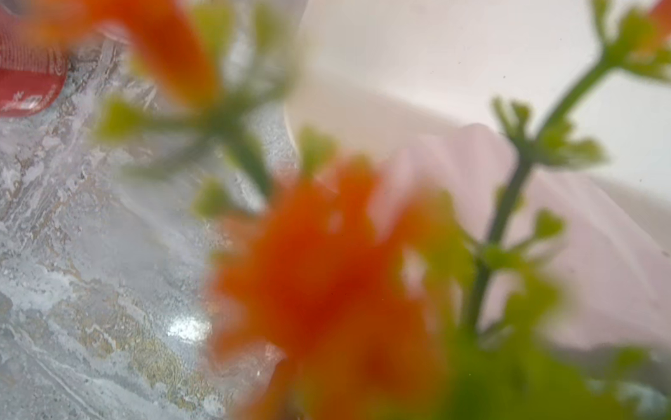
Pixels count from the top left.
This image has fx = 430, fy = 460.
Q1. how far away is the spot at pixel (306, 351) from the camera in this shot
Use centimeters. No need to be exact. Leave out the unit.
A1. 13

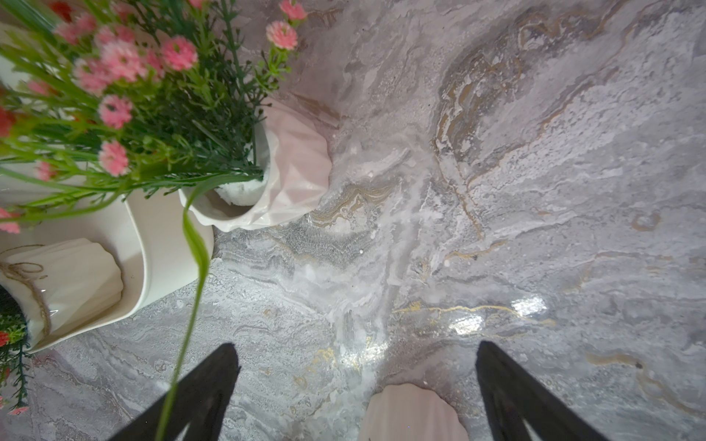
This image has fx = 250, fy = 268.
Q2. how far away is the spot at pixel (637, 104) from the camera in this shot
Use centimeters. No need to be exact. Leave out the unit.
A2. 15

